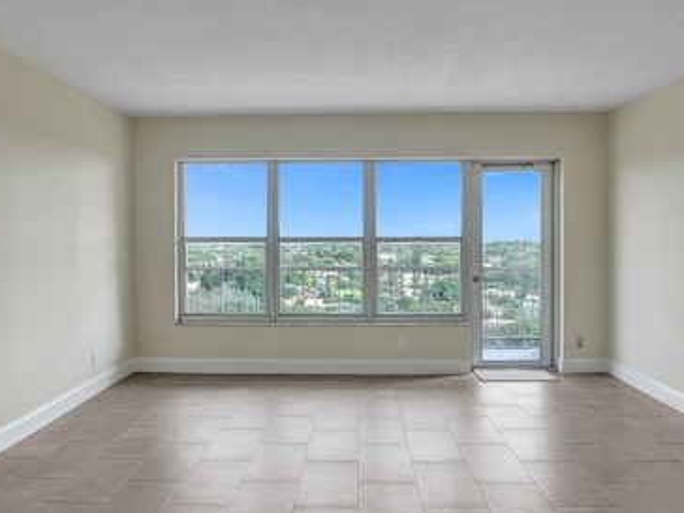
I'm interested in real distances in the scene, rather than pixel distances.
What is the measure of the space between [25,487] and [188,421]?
131cm

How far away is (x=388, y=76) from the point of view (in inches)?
176

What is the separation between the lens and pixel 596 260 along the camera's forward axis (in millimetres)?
5938

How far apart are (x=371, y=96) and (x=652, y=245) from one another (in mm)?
2707

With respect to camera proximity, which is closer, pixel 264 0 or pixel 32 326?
pixel 264 0

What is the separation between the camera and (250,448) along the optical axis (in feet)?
12.4

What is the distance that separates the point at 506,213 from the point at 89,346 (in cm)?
417

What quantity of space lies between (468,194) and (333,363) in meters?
2.20

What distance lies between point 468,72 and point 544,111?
5.84 feet

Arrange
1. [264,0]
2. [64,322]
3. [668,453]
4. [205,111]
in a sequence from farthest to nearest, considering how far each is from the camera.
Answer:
[205,111]
[64,322]
[668,453]
[264,0]

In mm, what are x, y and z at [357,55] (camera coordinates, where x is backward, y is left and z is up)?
(-3977, -105, 1331)

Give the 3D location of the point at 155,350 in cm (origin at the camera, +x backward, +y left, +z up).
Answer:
(-602, 190, -96)

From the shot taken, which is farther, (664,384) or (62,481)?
(664,384)

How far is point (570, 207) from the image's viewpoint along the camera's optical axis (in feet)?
19.5

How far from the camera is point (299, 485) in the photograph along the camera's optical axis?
3203mm

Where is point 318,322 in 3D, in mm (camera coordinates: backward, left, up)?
(-6054, 240, -674)

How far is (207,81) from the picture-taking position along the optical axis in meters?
4.62

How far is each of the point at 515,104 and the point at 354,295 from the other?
2407 mm

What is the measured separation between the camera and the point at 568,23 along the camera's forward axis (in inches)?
135

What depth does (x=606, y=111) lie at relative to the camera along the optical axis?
5.89m

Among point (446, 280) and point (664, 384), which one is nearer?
point (664, 384)

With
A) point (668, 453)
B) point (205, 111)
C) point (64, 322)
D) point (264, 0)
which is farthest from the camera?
point (205, 111)

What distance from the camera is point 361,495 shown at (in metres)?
3.08
